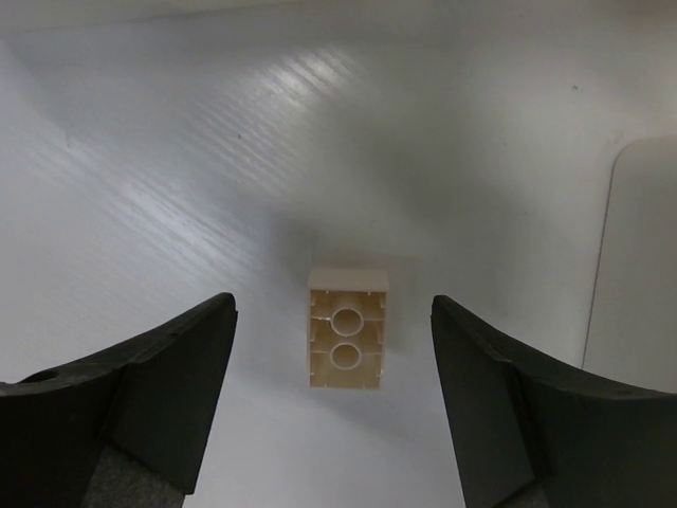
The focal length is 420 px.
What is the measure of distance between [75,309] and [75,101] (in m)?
0.09

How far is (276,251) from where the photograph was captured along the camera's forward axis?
17.5cm

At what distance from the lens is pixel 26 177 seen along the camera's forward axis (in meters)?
0.17

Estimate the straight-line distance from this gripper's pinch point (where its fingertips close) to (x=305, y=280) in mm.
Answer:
34

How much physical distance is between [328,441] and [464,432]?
12.1 centimetres

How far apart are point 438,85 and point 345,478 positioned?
0.20 meters

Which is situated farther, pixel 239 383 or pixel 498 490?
pixel 239 383

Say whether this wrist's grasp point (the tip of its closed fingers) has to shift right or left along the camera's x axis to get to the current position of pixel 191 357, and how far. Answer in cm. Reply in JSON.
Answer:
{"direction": "left", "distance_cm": 3.6}

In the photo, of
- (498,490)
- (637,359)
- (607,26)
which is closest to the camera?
(498,490)

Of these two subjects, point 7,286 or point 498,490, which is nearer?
point 498,490

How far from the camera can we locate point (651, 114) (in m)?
0.15

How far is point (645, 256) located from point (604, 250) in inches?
0.55

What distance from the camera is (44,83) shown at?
0.502 ft

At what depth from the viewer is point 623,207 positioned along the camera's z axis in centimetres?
16.0

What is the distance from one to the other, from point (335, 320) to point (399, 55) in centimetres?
10.1

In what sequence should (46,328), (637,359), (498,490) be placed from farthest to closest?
(46,328) > (637,359) > (498,490)

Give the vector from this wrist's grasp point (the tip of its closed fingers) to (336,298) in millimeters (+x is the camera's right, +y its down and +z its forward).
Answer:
(2, -1, 11)

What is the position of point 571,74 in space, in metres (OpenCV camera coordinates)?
(0.082, -0.065, 0.151)

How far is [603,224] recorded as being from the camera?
6.64 inches

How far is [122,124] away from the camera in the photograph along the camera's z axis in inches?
6.22

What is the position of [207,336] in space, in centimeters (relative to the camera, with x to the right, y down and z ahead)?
(-4.1, 2.5, 12.2)

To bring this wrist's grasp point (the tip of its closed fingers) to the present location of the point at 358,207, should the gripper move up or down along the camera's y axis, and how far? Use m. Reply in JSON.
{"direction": "up", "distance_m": 0.036}

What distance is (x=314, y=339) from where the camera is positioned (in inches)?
6.56

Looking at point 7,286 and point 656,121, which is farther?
point 7,286

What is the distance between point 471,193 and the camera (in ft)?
0.54

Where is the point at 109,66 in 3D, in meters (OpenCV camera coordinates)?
(-0.088, -0.068, 0.151)

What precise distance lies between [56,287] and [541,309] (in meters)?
0.21
